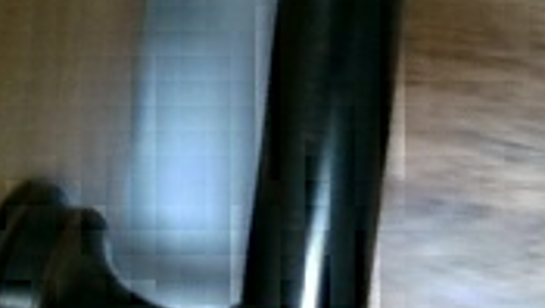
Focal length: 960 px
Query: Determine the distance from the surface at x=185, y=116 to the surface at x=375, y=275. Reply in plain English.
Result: Straight-line distance, the surface at x=185, y=116 to the surface at x=375, y=275: 6.0 centimeters.
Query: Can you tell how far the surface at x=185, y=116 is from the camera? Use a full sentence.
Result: From the lens, the surface at x=185, y=116 is about 23.4 centimeters away.
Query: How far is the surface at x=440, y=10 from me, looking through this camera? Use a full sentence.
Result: From the viewpoint of this photo, the surface at x=440, y=10 is 22.7 centimeters away.
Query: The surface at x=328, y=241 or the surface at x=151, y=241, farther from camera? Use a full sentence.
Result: Out of the surface at x=328, y=241 and the surface at x=151, y=241, the one further from the camera is the surface at x=151, y=241.
